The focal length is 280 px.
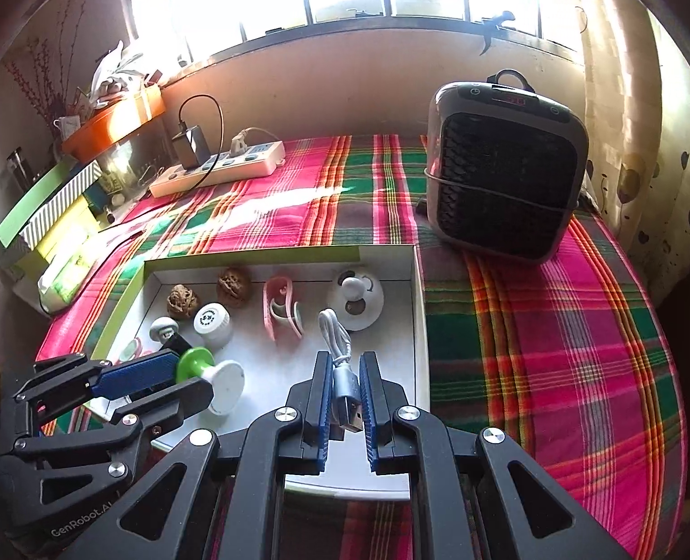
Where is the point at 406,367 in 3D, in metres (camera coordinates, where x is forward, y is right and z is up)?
(0.155, 0.037, -0.051)

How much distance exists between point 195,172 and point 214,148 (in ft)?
0.683

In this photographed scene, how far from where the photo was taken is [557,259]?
0.197 m

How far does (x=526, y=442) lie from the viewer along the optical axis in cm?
11.2

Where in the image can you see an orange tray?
(115, 120)

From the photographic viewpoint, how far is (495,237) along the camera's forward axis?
0.182 meters

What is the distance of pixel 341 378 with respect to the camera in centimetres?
11.2

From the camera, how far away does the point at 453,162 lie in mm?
163

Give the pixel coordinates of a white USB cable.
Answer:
(340, 349)

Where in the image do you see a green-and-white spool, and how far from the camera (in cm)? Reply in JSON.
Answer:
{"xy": [209, 375], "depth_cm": 12.8}

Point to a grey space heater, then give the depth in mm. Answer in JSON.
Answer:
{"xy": [501, 169], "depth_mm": 147}

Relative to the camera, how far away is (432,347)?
0.164 meters

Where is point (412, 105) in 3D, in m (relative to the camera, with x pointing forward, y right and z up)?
(0.413, 0.120, 0.312)

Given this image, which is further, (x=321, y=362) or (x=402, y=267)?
(x=402, y=267)

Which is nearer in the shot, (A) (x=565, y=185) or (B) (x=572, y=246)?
(A) (x=565, y=185)

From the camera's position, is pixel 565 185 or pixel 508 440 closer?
pixel 508 440

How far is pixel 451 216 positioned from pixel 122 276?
364 millimetres

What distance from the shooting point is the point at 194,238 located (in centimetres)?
27.8

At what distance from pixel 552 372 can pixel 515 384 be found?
0.032 metres

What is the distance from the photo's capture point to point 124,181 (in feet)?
1.389

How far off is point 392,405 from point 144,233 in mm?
405
